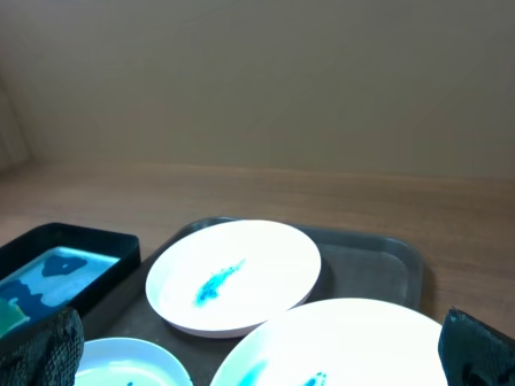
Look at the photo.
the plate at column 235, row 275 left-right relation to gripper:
left
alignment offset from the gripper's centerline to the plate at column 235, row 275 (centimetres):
3.0 left, 18.4 down
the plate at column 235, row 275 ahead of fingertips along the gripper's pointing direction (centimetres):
26.0
